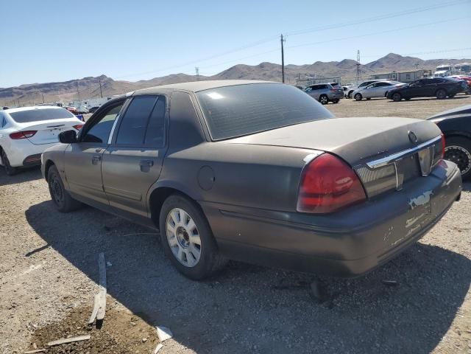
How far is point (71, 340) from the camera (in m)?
2.723
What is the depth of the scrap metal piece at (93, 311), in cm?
302.8
